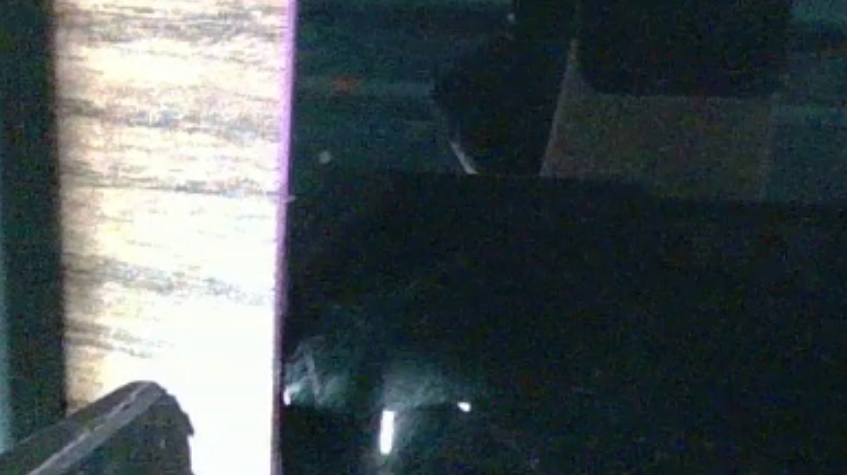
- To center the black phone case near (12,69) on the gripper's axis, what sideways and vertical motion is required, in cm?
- The in-plane displacement from the gripper axis to the black phone case near (12,69) amounts to 7.4 cm to the left and 3.0 cm up.
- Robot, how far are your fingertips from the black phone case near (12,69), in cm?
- Around 8.7 cm to the black phone case near (12,69).
